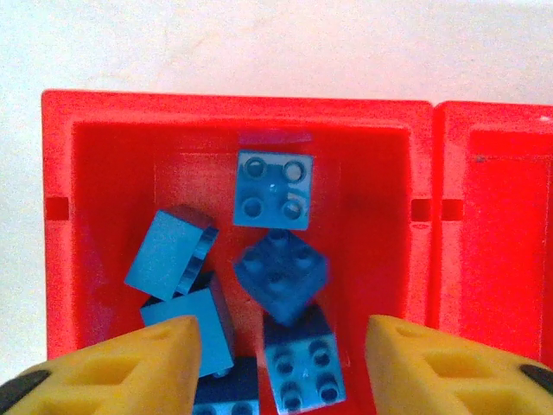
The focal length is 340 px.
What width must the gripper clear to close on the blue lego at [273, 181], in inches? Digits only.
1.2
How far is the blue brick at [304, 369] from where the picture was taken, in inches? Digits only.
5.6
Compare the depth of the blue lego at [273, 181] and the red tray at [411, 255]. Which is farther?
blue lego
